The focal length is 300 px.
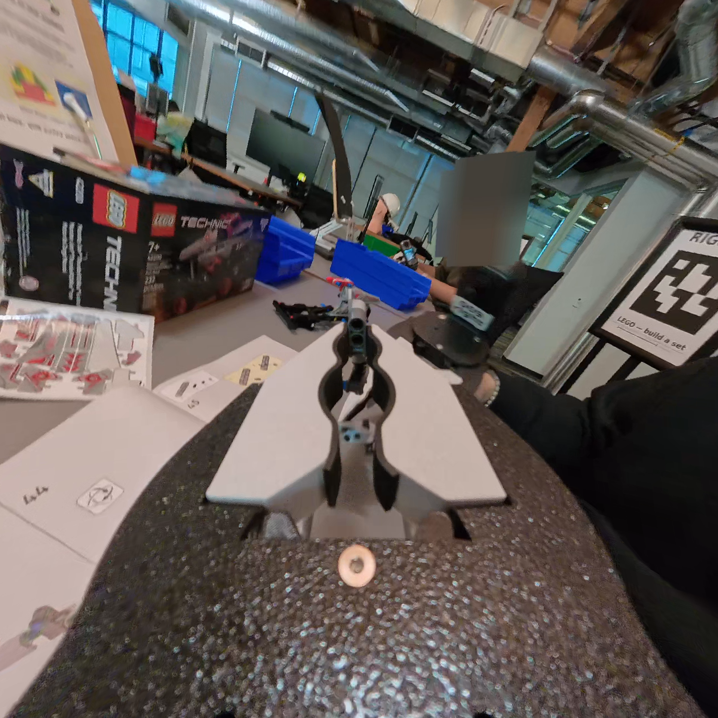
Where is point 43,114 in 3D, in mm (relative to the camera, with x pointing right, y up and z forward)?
(-310, 240, 296)

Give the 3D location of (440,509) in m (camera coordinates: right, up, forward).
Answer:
(0.017, -0.032, 0.064)

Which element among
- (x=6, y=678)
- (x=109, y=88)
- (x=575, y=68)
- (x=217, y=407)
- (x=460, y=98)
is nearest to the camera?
(x=6, y=678)

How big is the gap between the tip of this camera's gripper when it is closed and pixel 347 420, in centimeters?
9.8

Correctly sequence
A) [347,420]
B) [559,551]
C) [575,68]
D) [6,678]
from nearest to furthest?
1. [559,551]
2. [6,678]
3. [347,420]
4. [575,68]

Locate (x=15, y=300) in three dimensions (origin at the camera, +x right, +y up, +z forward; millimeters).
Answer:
(-296, 50, 259)

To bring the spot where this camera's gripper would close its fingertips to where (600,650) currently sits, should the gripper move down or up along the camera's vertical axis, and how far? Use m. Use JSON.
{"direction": "down", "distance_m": 0.055}

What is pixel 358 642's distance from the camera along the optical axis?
1.66 inches

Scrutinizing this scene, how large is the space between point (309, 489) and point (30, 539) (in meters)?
0.181

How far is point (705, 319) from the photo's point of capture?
62.2cm

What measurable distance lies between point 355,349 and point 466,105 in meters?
6.257

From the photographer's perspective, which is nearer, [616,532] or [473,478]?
[473,478]

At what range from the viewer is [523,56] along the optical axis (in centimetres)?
275.6

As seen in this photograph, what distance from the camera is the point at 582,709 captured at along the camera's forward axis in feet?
0.121

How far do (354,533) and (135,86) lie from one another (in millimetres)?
6296

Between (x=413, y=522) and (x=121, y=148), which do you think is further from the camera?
(x=121, y=148)

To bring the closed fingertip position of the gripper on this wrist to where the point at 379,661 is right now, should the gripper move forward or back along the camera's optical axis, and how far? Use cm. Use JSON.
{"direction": "back", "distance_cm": 11.2}

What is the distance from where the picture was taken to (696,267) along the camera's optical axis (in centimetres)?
65.5

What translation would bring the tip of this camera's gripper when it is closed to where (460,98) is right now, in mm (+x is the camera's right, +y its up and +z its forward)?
(1559, 4007, 4491)

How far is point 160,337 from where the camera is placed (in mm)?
329

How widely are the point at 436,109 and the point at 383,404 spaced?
21.243 feet

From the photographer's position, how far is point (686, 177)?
294.4 centimetres

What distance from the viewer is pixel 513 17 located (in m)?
2.972

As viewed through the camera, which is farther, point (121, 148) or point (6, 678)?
point (121, 148)

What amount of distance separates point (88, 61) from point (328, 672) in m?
0.561

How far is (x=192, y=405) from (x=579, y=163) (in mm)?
5911

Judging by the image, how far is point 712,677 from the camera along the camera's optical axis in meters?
0.185
